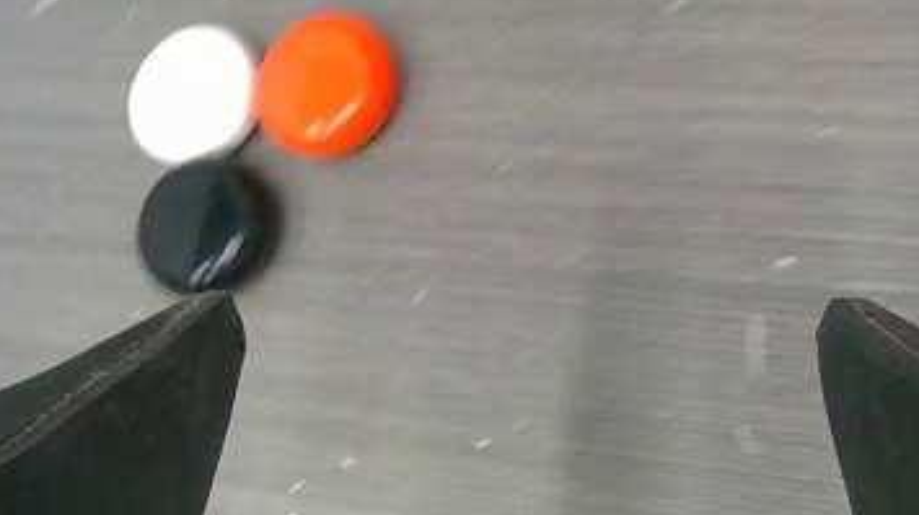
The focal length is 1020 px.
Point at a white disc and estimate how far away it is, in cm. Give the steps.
Location: (195, 81)
Endpoints: (192, 27), (192, 159)
Apparent span = 159 - 27 = 132 px
Actual span ≈ 4.8 cm
Distance = focal length * actual span / apparent span = 1020 * 4.8 / 132 = 37.1 cm
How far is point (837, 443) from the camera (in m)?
0.143
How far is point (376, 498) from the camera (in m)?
0.307
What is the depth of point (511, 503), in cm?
29.4
